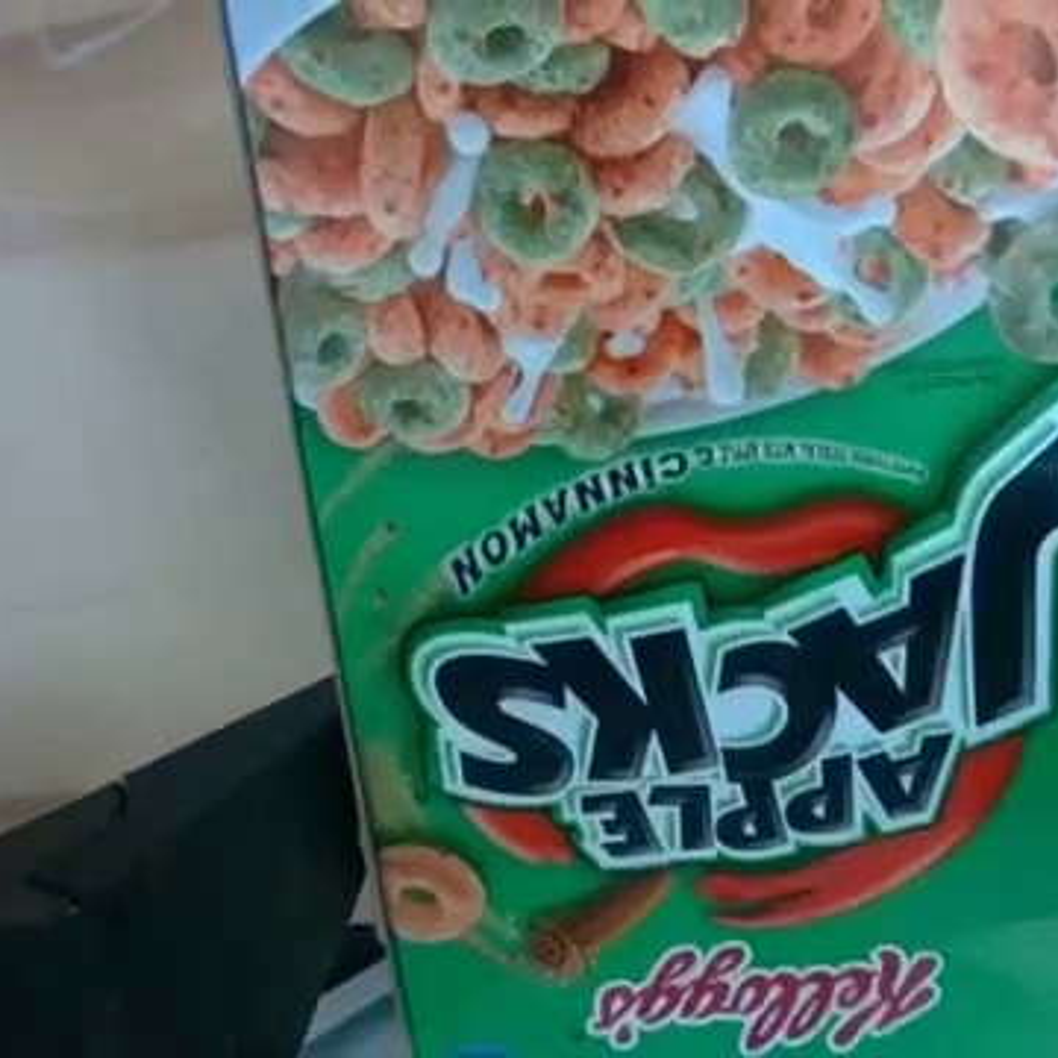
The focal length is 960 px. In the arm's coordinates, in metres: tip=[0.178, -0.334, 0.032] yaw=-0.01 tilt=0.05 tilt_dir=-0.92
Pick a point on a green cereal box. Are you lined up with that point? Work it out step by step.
Green cereal box: pixel (727, 260)
Going straight down, the gripper lands at: (742, 705)
Error right in the image: about -0.005 m
Error up in the image: about 0.051 m
Image right, in the arm's axes = (cos(yaw), sin(yaw)) = (cos(-0.01), sin(-0.01)) = (1.000, -0.010)
Image up, in the arm's axes = (-sin(yaw), cos(yaw)) = (0.010, 1.000)
Move = error right * image right + error up * image up = -0.005 * (1.000, -0.010) + 0.051 * (0.010, 1.000) = (-0.004, 0.051) m
Target = tip + move = (0.178, -0.334) + (-0.004, 0.051) = (0.174, -0.283) m
Length of the move = sqrt((-0.004)^2 + 0.051^2) = 0.051 m
Lined up (within 0.02 m)? 0.051 >= 0.02, so no
